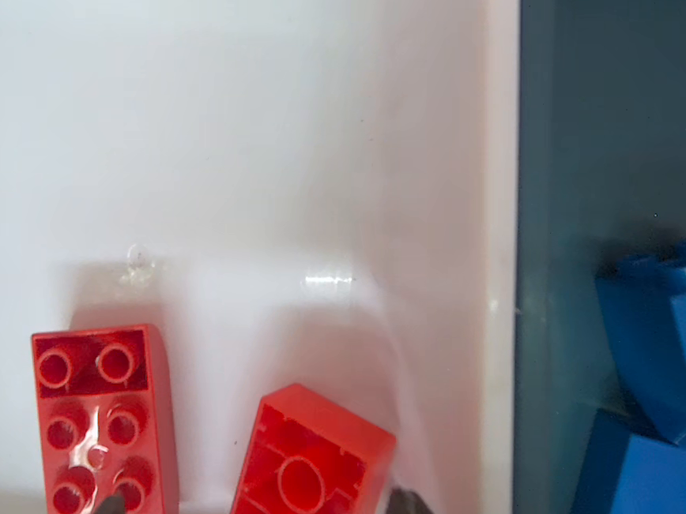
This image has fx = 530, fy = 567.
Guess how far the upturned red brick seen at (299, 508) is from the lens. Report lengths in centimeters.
13.8 centimeters
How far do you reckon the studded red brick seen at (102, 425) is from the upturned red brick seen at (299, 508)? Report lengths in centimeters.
5.5 centimeters
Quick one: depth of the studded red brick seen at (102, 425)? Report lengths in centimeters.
13.4 centimeters
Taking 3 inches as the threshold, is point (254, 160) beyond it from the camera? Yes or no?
Yes
